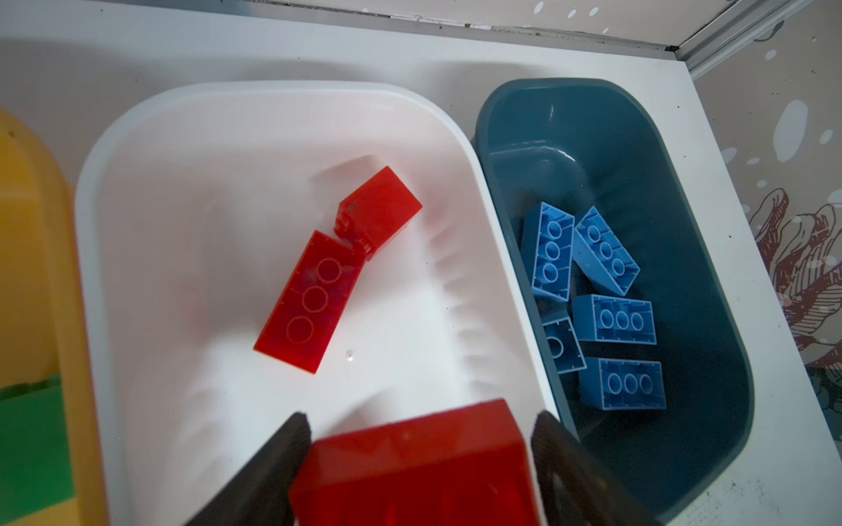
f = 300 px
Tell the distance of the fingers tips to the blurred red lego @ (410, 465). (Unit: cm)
About 2.1 cm.
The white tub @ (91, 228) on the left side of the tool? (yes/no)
Yes.
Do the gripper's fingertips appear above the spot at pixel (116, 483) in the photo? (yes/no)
Yes.
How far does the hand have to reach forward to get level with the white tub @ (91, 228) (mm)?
About 32 mm.
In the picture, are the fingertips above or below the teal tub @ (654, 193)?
Below.
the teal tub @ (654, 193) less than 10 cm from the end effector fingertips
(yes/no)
No.
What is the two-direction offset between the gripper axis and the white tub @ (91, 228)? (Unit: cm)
Left 10.9 cm, then up 5.1 cm.
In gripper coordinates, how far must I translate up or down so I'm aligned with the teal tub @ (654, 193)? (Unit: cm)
Up 2.6 cm.
